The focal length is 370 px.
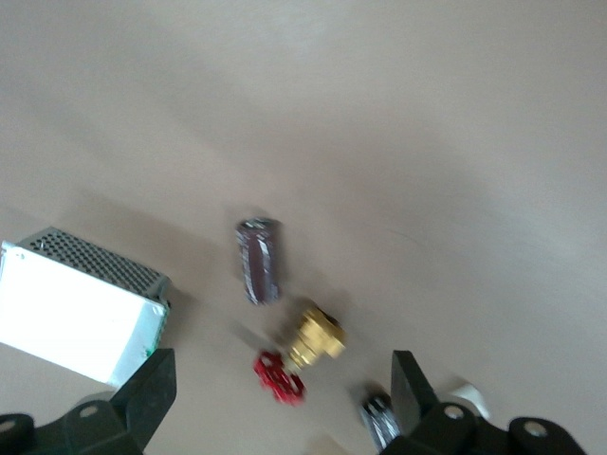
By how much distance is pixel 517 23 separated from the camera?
229mm

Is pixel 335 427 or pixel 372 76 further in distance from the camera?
pixel 335 427

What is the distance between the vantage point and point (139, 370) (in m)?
0.130

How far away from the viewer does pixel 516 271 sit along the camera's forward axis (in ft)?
0.942

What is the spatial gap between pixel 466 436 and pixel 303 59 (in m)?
0.232

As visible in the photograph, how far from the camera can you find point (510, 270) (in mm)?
287

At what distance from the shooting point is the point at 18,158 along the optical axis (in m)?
0.287

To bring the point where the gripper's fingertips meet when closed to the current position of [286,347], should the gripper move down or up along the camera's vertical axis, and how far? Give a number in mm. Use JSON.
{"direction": "down", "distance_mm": 42}

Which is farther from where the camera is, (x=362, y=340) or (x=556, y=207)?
(x=362, y=340)

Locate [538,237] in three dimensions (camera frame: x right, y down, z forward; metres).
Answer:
(0.176, 0.004, 0.276)

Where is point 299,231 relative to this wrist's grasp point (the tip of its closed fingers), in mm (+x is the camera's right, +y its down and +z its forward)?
(5, -62, 126)

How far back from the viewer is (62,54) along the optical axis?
0.257 metres

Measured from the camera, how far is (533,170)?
259 mm

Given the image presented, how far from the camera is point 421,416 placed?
112 millimetres

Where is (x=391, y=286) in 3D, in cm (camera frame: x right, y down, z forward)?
(6.9, 4.5, 30.1)

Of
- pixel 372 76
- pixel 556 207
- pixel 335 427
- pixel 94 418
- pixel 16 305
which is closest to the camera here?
pixel 94 418

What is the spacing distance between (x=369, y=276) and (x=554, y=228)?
0.467 feet

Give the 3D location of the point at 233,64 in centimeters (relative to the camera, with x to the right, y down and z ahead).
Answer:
(-5.0, -11.5, 25.2)

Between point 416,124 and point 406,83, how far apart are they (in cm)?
2.8

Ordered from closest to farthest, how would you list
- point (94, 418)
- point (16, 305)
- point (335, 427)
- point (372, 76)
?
point (94, 418)
point (372, 76)
point (16, 305)
point (335, 427)

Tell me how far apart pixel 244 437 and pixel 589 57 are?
1.401 ft

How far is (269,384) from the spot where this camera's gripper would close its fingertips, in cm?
14.6

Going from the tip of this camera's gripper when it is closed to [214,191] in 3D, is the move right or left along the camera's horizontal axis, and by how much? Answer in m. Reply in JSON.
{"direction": "left", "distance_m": 0.061}

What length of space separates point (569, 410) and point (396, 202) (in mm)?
256

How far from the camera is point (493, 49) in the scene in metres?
0.235

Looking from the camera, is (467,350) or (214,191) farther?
(467,350)
